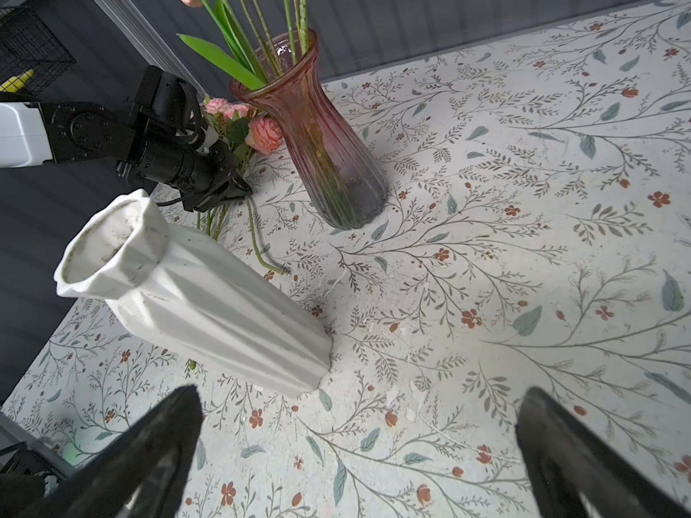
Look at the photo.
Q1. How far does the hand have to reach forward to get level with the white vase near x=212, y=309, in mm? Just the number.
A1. 117

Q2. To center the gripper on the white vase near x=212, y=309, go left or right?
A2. left

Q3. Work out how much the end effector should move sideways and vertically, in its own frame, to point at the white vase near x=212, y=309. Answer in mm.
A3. 100 left, 68 down

